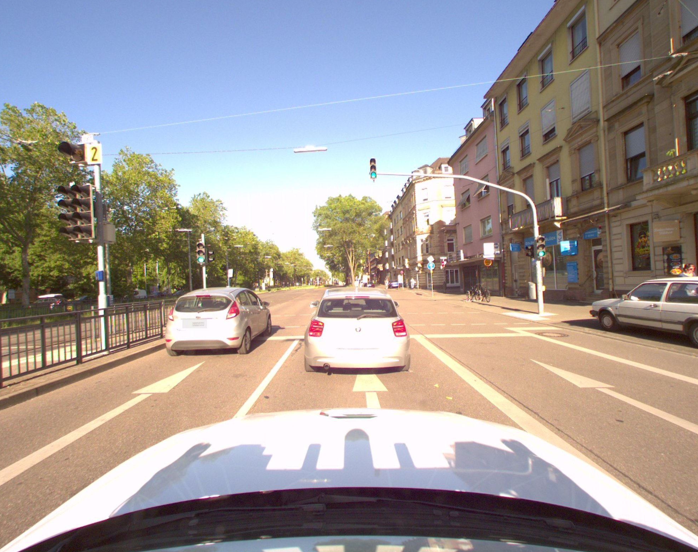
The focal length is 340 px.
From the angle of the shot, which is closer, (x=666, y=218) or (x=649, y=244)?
(x=666, y=218)

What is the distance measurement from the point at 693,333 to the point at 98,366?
38.0ft

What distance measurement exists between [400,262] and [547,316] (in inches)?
2119

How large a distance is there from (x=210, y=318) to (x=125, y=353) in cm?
205

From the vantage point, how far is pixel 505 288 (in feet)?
79.1

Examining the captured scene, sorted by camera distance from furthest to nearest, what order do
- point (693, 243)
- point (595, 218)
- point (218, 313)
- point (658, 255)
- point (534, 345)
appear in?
point (595, 218) → point (658, 255) → point (693, 243) → point (534, 345) → point (218, 313)

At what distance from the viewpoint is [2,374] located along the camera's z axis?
4879mm

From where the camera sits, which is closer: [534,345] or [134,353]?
[134,353]

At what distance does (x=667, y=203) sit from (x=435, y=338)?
9.66m

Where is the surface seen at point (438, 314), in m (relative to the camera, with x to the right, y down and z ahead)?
(3.85, 1.65, 14.97)

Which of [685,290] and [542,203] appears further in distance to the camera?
[542,203]

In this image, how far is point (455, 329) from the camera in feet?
34.4

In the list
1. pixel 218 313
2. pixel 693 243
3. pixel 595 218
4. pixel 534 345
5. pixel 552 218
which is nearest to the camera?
pixel 218 313

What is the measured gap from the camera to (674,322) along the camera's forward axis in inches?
300

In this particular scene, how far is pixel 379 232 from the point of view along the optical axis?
224ft

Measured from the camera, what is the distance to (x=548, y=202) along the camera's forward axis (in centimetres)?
1790

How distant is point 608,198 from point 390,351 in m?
14.9

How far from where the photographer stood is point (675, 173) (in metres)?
11.5

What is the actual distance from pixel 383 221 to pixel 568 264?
4923 cm

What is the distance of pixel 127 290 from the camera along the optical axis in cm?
3576

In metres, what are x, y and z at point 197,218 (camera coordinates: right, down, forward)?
(-23.52, -8.69, 52.87)

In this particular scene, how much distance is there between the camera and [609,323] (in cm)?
951

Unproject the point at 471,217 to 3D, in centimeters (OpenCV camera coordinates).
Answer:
(1058, -500, 3021)
